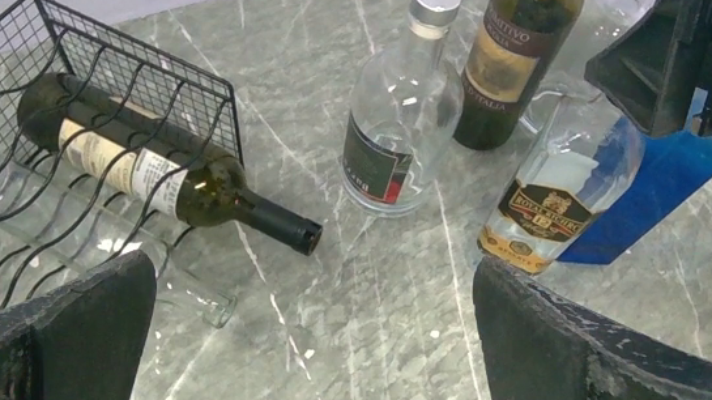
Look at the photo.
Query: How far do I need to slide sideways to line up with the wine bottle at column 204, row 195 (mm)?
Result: left by 107
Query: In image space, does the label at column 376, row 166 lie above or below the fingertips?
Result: above
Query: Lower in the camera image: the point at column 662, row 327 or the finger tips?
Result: the point at column 662, row 327
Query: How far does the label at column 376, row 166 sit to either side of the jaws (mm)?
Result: right by 39
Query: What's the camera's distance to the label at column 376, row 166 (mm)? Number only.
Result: 485
